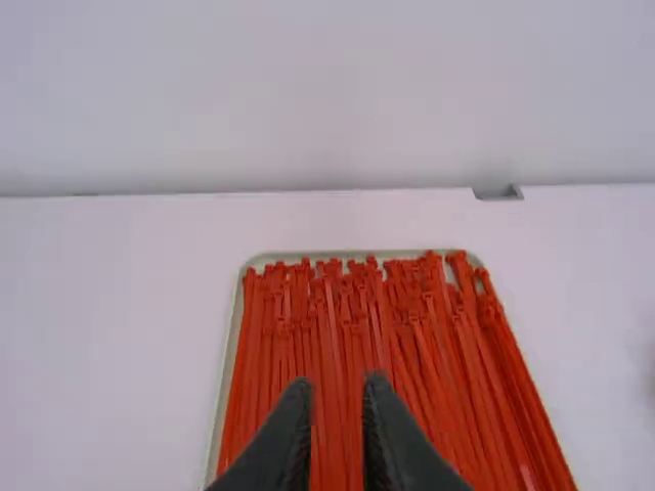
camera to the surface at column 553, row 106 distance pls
504 mm
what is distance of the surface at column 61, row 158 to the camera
505 mm
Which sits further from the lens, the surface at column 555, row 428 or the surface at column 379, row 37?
the surface at column 379, row 37
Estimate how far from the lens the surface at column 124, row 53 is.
432 mm
